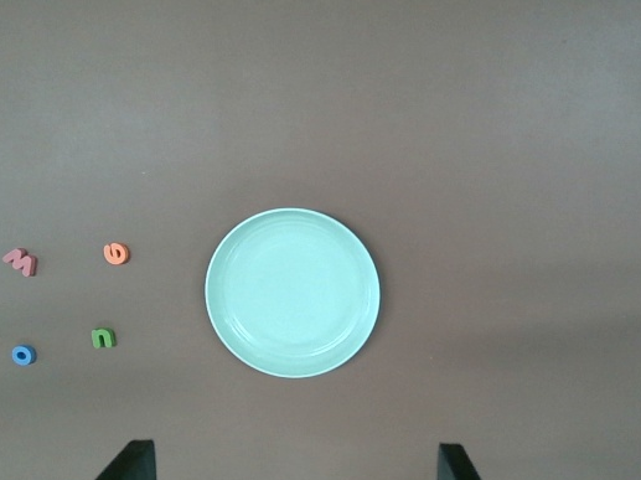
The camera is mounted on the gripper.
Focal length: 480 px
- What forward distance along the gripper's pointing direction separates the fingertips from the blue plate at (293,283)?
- roughly 400 millimeters
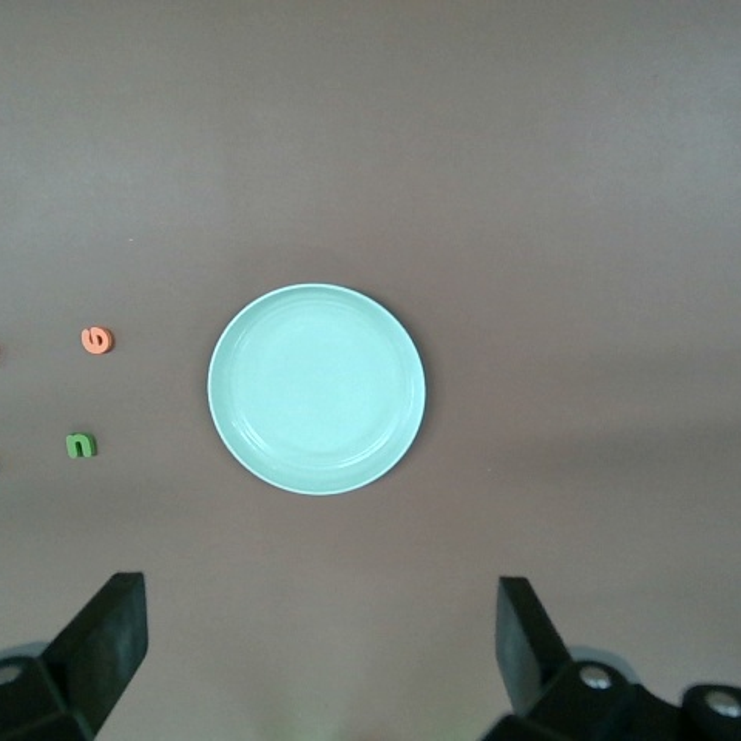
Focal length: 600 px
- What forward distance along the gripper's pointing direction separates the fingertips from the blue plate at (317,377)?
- roughly 400 millimeters
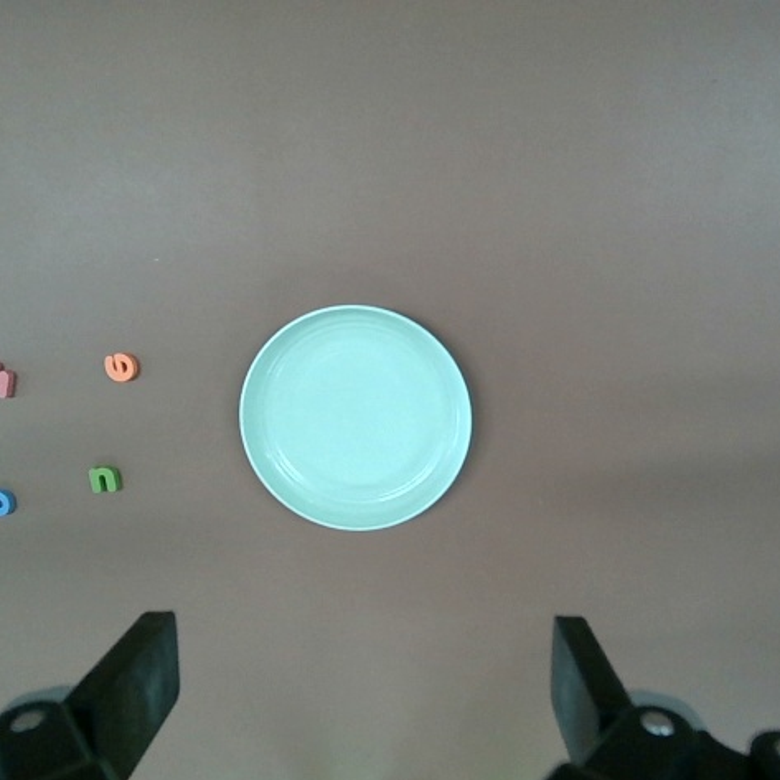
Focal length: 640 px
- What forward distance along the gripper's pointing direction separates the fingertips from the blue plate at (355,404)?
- roughly 400 millimeters
